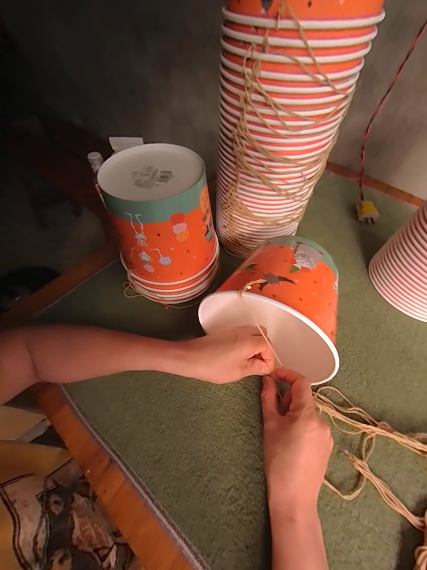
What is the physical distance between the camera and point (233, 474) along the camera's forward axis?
0.261 meters

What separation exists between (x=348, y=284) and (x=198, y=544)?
0.414 metres

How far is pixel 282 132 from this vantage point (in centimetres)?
26.2

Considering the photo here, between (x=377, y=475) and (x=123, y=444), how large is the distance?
305 millimetres

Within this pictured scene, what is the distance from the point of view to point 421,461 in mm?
269

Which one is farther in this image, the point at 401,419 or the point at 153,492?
the point at 401,419

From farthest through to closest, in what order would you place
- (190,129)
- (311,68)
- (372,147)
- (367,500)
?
(190,129) > (372,147) > (367,500) > (311,68)

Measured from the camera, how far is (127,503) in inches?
9.92

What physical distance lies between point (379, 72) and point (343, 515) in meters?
0.782

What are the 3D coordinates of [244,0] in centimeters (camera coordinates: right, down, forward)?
(2.8, -25.8, 20.3)

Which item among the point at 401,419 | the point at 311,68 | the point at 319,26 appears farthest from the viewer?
the point at 401,419

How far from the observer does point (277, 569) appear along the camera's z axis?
0.197 m

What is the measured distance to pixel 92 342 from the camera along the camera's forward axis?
0.922 ft

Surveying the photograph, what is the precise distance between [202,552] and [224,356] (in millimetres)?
193

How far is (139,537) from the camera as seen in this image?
23.7cm

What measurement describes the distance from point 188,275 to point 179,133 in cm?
99.1

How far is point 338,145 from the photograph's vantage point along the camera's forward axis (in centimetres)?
60.2

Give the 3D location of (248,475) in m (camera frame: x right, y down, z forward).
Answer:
(0.041, 0.222, 0.261)

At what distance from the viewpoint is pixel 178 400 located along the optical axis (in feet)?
0.996

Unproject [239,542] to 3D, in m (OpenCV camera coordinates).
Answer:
(0.027, 0.266, 0.231)

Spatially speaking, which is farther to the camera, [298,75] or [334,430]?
[334,430]

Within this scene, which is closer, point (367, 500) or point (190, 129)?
point (367, 500)

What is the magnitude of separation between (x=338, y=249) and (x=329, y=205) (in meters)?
0.133
